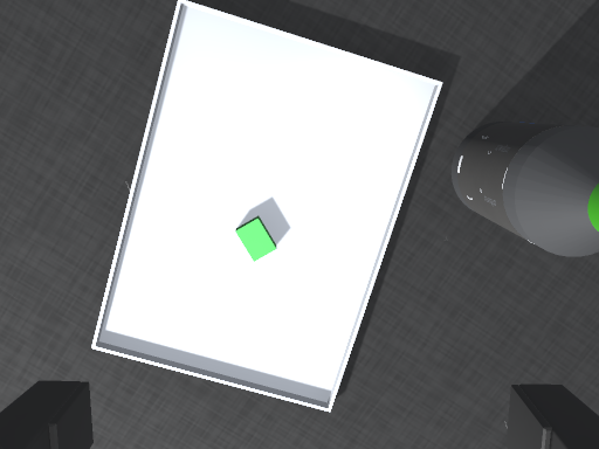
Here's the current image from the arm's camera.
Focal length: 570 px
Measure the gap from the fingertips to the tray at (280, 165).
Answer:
294 millimetres
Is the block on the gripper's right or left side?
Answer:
left
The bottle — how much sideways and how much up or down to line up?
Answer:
right 114 millimetres and up 22 millimetres
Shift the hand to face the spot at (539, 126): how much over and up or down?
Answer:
right 131 millimetres and up 48 millimetres
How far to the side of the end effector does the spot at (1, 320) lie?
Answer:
left 216 millimetres
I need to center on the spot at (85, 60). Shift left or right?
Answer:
left
